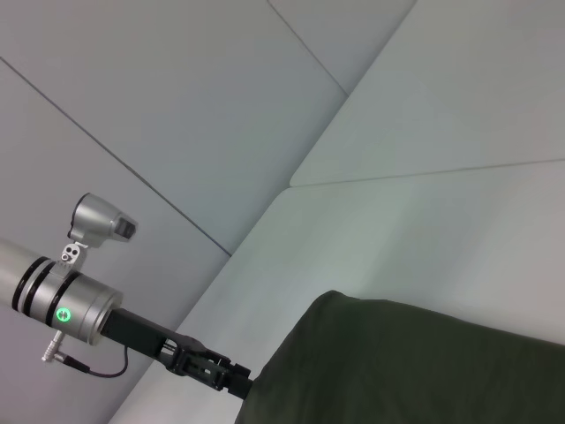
- So how much further back is the surface at (283, 136) than the surface at (91, 333), then? Use a full sentence.
- From the viewpoint, the surface at (283, 136) is farther than the surface at (91, 333) by approximately 493 mm.
- So how much further back is the surface at (371, 80) than the surface at (500, 134), then? Use a full sentence.
- From the viewpoint, the surface at (371, 80) is farther than the surface at (500, 134) by approximately 402 mm.
- So how much further back is the surface at (18, 185) than the surface at (360, 350), then? Use a full sentence.
- From the viewpoint, the surface at (18, 185) is farther than the surface at (360, 350) by approximately 296 mm.
